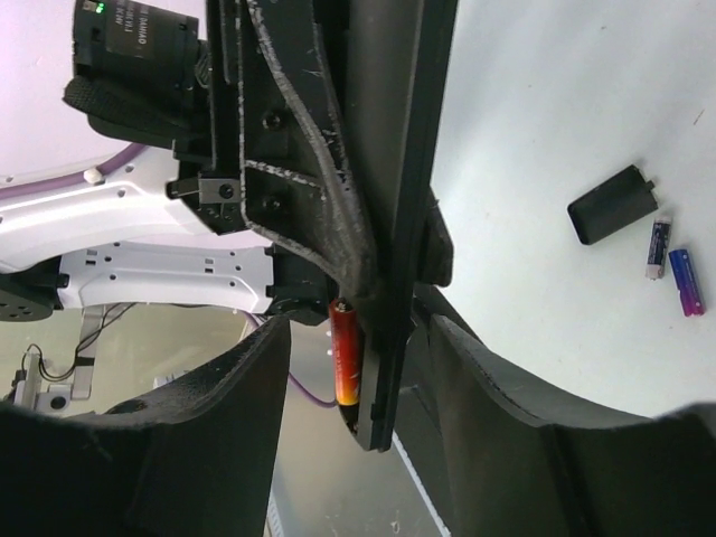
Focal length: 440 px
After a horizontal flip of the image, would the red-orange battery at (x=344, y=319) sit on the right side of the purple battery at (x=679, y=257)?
yes
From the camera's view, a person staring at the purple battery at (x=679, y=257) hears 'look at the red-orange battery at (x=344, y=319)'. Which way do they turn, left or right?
left
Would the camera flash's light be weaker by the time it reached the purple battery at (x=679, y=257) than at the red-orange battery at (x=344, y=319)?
yes
